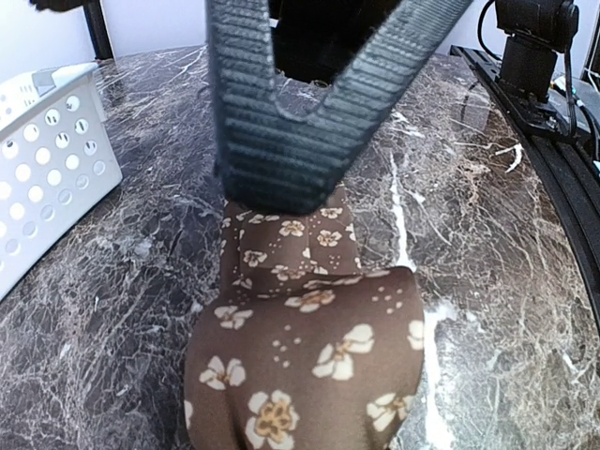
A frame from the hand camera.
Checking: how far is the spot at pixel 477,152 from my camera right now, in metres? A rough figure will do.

0.21 metres

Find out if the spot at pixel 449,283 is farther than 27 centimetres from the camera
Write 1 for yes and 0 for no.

0

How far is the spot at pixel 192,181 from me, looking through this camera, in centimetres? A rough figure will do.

20 centimetres

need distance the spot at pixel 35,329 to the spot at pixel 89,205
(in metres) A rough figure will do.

0.09 metres

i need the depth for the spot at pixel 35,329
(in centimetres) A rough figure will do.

12 centimetres

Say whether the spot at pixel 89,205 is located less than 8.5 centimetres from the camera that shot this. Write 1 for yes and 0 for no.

0

